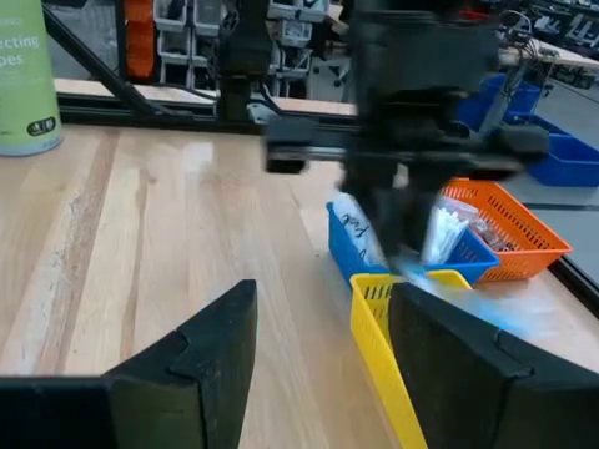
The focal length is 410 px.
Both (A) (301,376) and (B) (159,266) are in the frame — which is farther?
(B) (159,266)

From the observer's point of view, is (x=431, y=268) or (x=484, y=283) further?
(x=484, y=283)

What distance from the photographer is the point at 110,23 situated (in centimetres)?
228.2

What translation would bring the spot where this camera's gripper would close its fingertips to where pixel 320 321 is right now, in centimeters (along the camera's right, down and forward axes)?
(1.3, 7.2, 27.0)

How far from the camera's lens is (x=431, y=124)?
25.0 centimetres

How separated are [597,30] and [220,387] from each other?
664.1 centimetres

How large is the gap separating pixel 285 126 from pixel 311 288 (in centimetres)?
21.0

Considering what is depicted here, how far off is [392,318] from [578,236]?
2755 millimetres

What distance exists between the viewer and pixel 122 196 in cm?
47.1

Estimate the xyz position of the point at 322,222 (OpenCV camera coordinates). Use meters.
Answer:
(0.028, -0.002, 0.508)

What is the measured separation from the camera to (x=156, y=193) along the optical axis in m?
0.49

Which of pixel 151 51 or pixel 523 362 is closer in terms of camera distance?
pixel 523 362

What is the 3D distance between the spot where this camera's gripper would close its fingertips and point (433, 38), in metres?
0.16

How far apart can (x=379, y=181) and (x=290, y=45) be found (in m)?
2.10

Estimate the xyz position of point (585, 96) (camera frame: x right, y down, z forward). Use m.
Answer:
(3.514, -1.572, 5.097)

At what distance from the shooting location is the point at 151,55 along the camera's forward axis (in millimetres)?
2347

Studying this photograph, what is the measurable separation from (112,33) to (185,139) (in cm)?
217.3

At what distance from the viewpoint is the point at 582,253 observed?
221.5 centimetres

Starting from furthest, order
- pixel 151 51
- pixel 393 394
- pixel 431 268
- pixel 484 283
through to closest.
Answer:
pixel 151 51 > pixel 484 283 > pixel 431 268 > pixel 393 394

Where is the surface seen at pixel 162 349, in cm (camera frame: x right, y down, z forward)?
(-2.3, 2.1, 6.5)

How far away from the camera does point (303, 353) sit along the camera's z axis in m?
0.35

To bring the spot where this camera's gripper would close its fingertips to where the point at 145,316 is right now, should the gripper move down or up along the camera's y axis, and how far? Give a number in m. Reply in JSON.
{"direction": "down", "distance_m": 0.061}

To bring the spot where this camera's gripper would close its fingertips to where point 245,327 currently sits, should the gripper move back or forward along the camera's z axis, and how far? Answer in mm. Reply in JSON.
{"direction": "back", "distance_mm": 25}

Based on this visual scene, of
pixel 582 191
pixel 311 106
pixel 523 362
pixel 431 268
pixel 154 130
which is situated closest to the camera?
pixel 523 362

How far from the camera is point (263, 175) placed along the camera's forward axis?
0.57 meters

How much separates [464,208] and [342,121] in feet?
1.22

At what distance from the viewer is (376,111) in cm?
24.8
